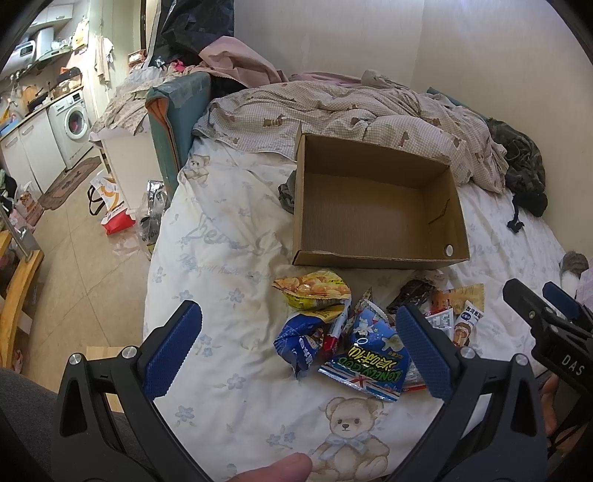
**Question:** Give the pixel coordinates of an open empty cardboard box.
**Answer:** x=374, y=219

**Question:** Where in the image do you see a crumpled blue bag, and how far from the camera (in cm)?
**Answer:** x=300, y=339, 22.7 centimetres

